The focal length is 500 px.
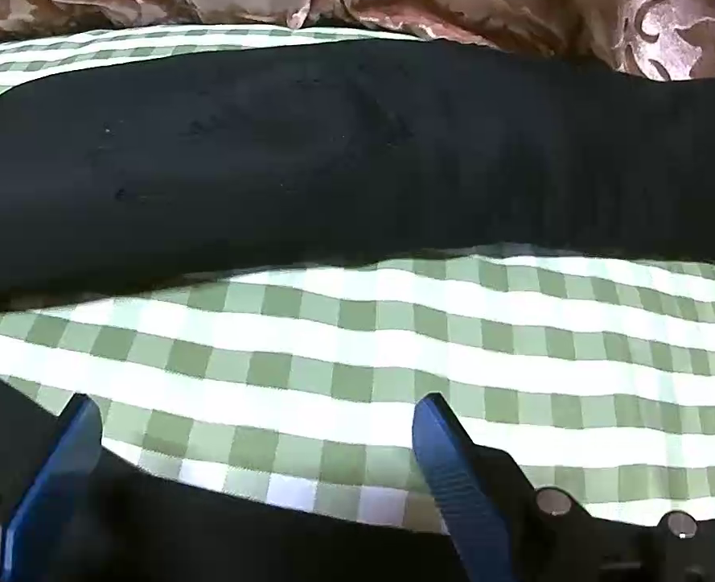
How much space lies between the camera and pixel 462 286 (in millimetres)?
194

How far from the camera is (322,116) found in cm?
18.6

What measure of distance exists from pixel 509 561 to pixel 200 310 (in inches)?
5.39

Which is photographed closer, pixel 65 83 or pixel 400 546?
pixel 400 546

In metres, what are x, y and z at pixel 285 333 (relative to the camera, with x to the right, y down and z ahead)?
(-0.025, 0.015, 0.172)

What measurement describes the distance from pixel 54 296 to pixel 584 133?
0.242m

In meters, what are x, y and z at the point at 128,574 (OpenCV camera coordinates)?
(-0.057, 0.078, 0.107)

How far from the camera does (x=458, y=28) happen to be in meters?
0.315

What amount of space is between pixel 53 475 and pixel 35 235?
0.350 feet

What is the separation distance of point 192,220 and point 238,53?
0.096m

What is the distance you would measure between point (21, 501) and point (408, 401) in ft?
0.404

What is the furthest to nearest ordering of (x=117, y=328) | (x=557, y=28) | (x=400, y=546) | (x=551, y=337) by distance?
1. (x=557, y=28)
2. (x=551, y=337)
3. (x=117, y=328)
4. (x=400, y=546)

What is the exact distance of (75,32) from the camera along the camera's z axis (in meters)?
0.299

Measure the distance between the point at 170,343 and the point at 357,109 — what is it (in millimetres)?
116

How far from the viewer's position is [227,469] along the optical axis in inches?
5.57

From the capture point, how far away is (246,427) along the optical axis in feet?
0.492

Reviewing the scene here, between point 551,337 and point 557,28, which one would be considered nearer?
point 551,337

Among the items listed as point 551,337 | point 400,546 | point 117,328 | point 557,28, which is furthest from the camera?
point 557,28

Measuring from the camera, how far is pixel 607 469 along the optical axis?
15.7 centimetres

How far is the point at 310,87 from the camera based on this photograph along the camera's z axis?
0.191 m

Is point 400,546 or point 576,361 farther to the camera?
point 576,361

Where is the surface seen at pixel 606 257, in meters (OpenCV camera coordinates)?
(0.121, -0.015, 0.216)

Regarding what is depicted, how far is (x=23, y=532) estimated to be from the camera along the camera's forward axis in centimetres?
6.0
